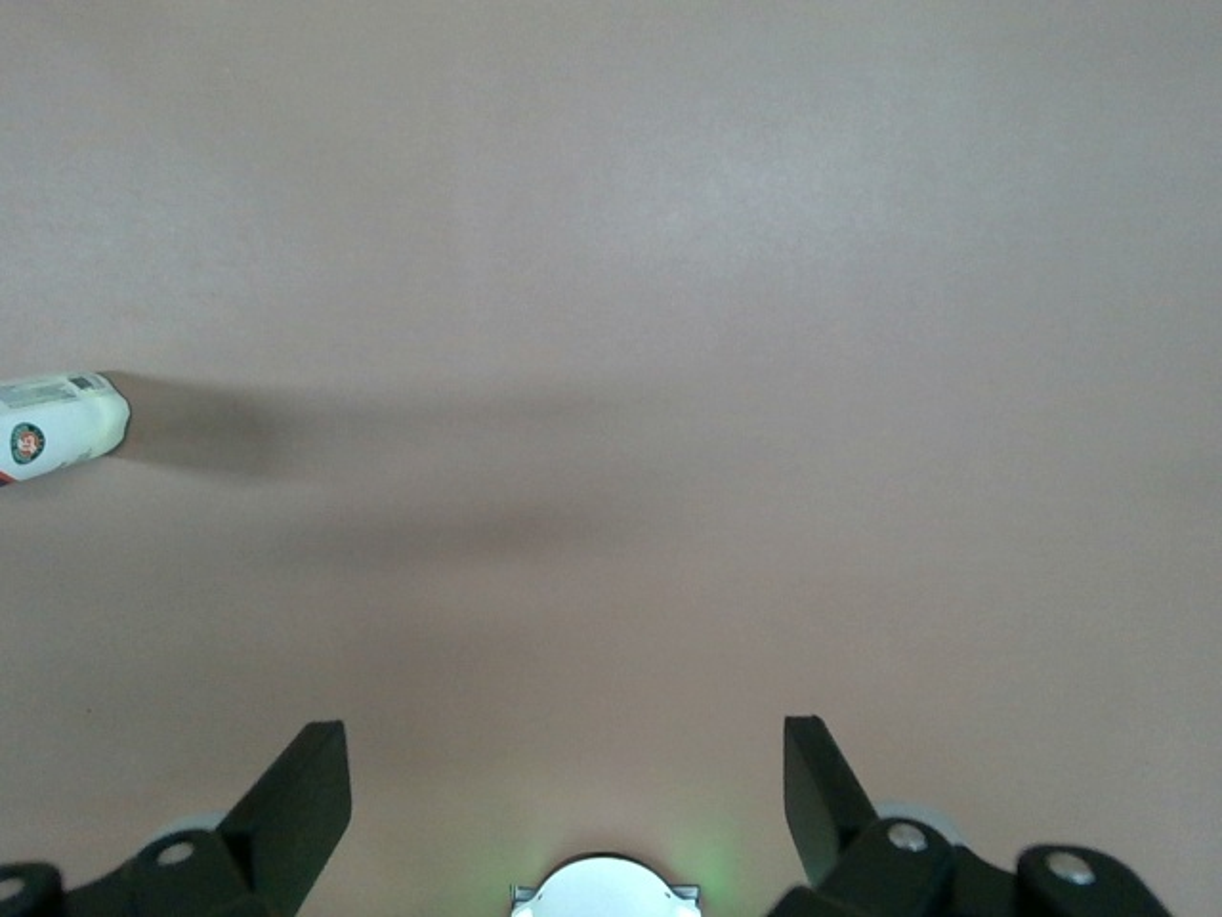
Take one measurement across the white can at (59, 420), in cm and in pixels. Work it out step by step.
True size ≈ 7.1 cm
Edge pixels: (51, 375), (68, 465)
Size in the image = √((68 − 51)² + (465 − 375)²) = 92 px
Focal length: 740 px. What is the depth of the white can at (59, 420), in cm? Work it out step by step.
Depth = focal length × true size / size in the image = 740 × 7.1 / 92 = 57.1 cm
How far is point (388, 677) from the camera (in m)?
0.678
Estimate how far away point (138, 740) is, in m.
0.701
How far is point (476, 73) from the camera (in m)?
0.558
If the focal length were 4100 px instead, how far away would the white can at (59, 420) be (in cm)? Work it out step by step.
Depth = focal length × true size / size in the image = 4100 × 7.1 / 92 = 316.4 cm
